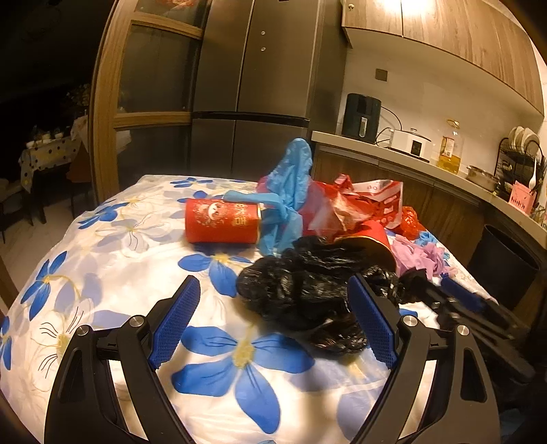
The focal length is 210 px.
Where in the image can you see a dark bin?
(506,263)

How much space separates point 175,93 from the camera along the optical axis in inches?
40.65

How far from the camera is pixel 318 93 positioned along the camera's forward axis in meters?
0.857

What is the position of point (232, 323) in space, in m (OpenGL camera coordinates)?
(-0.032, -0.080, -0.153)

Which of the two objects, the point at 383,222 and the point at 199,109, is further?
the point at 199,109

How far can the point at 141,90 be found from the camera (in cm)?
80.7

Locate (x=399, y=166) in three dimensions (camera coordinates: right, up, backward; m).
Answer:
(0.577, 0.259, -0.813)

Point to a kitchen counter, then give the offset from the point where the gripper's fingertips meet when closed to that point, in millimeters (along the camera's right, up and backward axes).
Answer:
(386, 152), offset (509, 353, -675)

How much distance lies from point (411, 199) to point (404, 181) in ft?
0.302

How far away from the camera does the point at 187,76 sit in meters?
1.024

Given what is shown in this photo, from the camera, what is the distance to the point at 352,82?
1.176 meters

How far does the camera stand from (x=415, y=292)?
0.143 metres

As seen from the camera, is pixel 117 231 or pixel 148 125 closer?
pixel 117 231

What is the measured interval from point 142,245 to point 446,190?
3.627ft

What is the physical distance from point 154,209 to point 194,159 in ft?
3.249

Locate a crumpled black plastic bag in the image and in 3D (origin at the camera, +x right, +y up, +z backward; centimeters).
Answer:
(301, 287), at (2.1, -4.5, -14.4)

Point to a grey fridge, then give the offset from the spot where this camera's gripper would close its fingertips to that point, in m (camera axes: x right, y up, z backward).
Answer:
(256, 85), offset (-0.072, 0.683, -0.712)

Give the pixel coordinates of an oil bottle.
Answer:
[450, 150]

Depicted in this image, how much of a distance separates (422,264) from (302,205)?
179 millimetres

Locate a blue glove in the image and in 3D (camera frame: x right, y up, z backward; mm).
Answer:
(287, 191), at (20, 41, -270)

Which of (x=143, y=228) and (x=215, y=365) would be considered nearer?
(x=215, y=365)

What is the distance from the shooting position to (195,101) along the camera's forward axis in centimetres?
104.0

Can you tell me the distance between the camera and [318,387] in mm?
113
